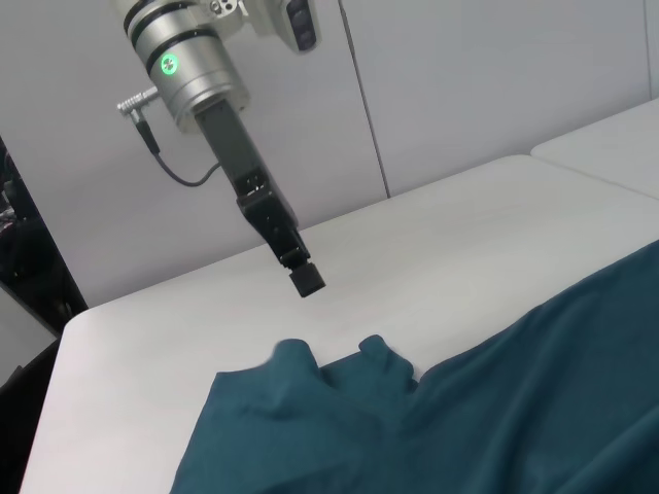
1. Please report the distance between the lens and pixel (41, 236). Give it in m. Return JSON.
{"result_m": 1.542}
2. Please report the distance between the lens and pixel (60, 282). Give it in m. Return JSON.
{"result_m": 1.616}
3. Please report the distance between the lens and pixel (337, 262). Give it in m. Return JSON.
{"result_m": 0.656}
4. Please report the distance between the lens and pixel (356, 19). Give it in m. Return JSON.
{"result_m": 0.701}
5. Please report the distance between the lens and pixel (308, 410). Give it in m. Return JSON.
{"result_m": 0.430}
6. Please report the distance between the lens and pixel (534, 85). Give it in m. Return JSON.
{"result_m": 0.794}
